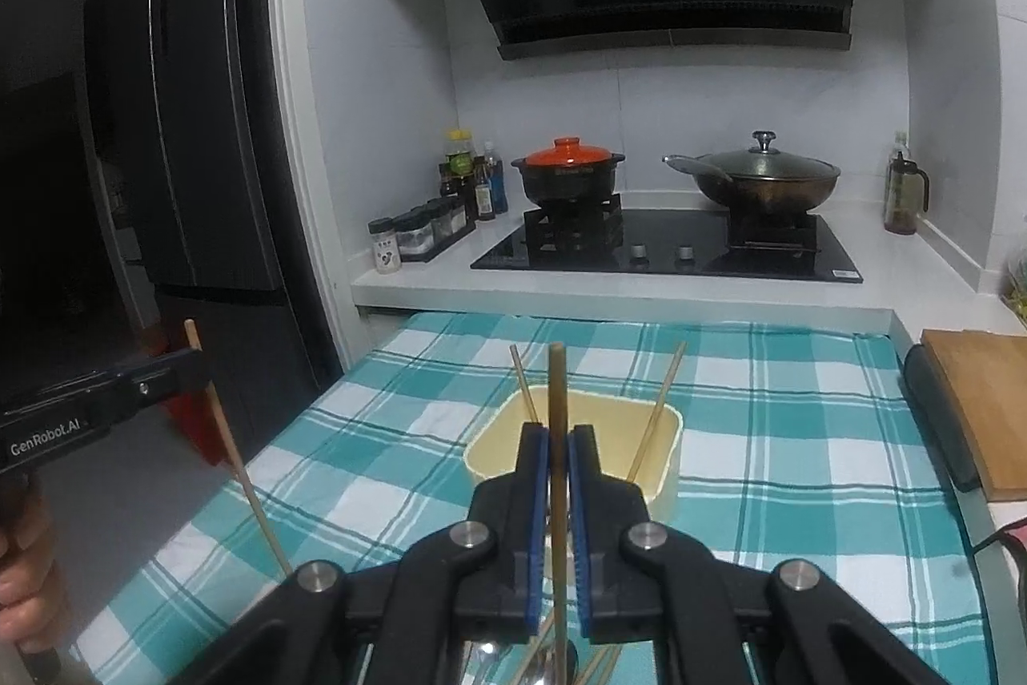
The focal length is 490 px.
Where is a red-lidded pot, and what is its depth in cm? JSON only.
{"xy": [573, 172], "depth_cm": 97.0}
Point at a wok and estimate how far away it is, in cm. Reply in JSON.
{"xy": [760, 179], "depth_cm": 79.6}
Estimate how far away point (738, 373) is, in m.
0.641
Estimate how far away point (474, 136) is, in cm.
135.6
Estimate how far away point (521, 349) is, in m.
0.771
